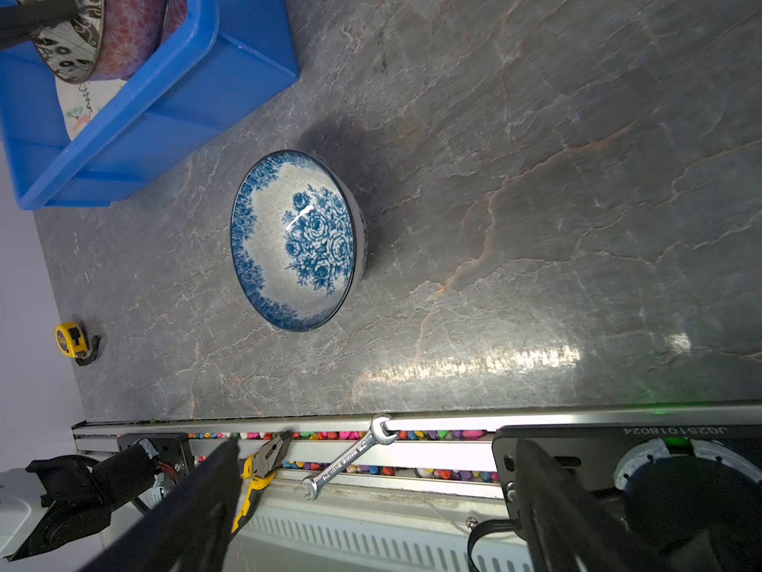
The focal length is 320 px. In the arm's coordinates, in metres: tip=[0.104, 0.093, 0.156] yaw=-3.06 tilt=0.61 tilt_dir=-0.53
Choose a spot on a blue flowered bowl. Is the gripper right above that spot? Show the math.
Blue flowered bowl: at (297, 229)
Spot straight below the gripper: (480, 328)
Offset right in the picture ≈ -0.150 m
Offset up in the picture ≈ 0.063 m
Picture right, in the arm's axes = (cos(yaw), sin(yaw)) = (cos(-3.06), sin(-3.06)) = (-0.997, -0.082)
Picture up, in the arm's axes = (-sin(yaw), cos(yaw)) = (0.082, -0.997)
Move = offset right * picture right + offset up * picture up = -0.150 * (-0.997, -0.082) + 0.063 * (0.082, -0.997) = (0.155, -0.051) m
Target = tip + move = (0.104, 0.093) + (0.155, -0.051) = (0.259, 0.042) m
Length of the move = sqrt(0.155^2 + (-0.051)^2) = 0.163 m
Lined up (within 0.02 m)? 0.163 >= 0.02, so no
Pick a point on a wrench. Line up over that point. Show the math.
Wrench: at (377, 435)
Spot straight below the gripper: (480, 328)
Offset right in the picture ≈ -0.081 m
Offset up in the picture ≈ -0.100 m
Picture right, in the arm's axes = (cos(yaw), sin(yaw)) = (cos(-3.06), sin(-3.06)) = (-0.997, -0.082)
Picture up, in the arm's axes = (-sin(yaw), cos(yaw)) = (0.082, -0.997)
Move = offset right * picture right + offset up * picture up = -0.081 * (-0.997, -0.082) + (-0.100) * (0.082, -0.997) = (0.073, 0.106) m
Target = tip + move = (0.104, 0.093) + (0.073, 0.106) = (0.177, 0.199) m
Length of the move = sqrt(0.073^2 + 0.106^2) = 0.129 m
Lined up before the move (within 0.02 m)? 0.129 >= 0.02, so no
